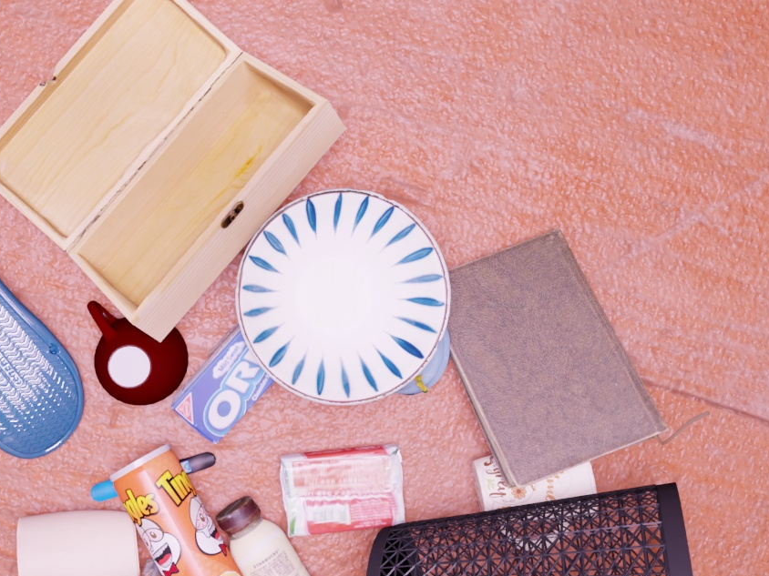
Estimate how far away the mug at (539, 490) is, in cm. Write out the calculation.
Opposite edges: (476, 484), (591, 465)
Physical span ≈ 11.1 cm
Span in the image = √((591 - 476)² + (484 - 465)²) = 117 px
Focal length ≈ 840 px
Distance = focal length · physical span / span in the image = 840 · 11.1 / 117 = 79.7 cm
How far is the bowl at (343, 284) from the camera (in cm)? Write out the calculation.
Opposite edges: (343, 189), (343, 404)
Physical span ≈ 18.3 cm
Span in the image = 404 - 189 = 215 px
Distance = focal length · physical span / span in the image = 840 · 18.3 / 215 = 71.5 cm
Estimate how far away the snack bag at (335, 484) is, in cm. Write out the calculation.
Opposite edges: (281, 494), (402, 482)
Physical span ≈ 11.6 cm
Span in the image = √((402 - 281)² + (494 - 482)²) = 122 px
Distance = focal length · physical span / span in the image = 840 · 11.6 / 122 = 79.9 cm
